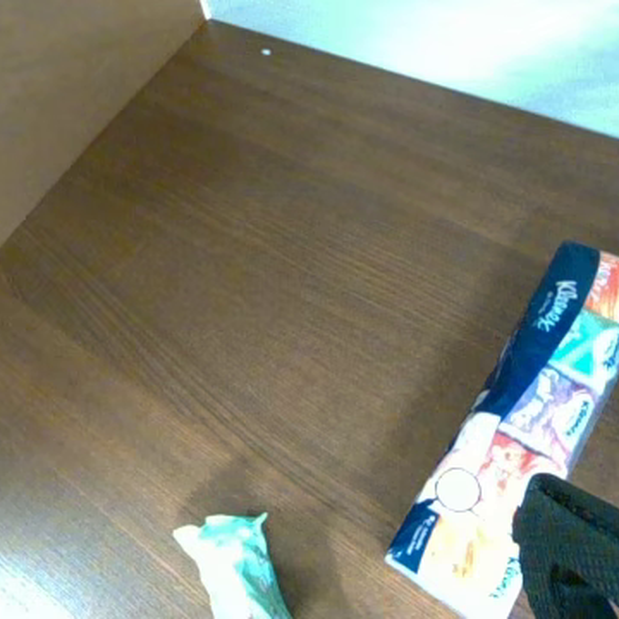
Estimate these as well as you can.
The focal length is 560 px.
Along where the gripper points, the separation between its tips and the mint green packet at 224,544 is 19.8 centimetres.
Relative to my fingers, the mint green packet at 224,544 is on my left.
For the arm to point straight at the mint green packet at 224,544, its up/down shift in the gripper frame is 23.5 centimetres down.
